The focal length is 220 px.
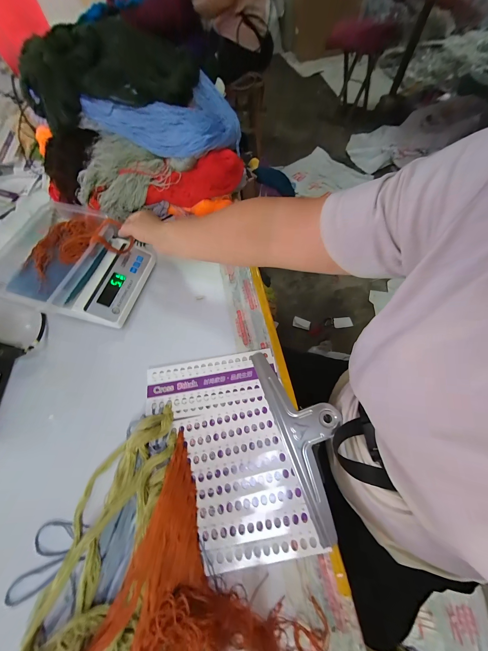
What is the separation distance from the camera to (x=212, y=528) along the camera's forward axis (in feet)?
1.095

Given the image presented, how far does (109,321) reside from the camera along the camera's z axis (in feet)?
1.484

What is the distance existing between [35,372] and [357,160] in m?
1.935

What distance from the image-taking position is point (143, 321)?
497 mm

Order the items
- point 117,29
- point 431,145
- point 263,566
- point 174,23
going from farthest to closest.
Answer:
1. point 431,145
2. point 174,23
3. point 117,29
4. point 263,566

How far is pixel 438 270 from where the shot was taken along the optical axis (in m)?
0.188

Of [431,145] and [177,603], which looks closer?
[177,603]

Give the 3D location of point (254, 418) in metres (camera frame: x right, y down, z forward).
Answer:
(0.019, 0.162, 0.392)

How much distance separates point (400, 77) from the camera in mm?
1659

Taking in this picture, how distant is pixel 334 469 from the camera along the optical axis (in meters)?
0.382

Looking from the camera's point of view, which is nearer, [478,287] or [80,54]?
[478,287]

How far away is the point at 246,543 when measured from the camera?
326mm

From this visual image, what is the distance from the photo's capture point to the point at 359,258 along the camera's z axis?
256 millimetres

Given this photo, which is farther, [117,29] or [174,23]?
[174,23]

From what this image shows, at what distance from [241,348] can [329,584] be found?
36.0cm

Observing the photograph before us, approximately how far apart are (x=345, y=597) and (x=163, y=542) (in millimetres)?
253

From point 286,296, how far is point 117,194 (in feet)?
2.527

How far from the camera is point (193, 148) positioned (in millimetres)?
504

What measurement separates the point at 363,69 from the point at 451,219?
7.681 ft

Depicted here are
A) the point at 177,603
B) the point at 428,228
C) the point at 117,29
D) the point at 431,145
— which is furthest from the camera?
the point at 431,145

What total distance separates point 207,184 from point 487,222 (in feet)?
1.796

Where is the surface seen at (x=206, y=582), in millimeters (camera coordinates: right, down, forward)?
(-51, 350, 305)

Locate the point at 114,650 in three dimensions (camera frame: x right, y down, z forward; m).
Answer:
(-0.158, 0.397, 0.273)
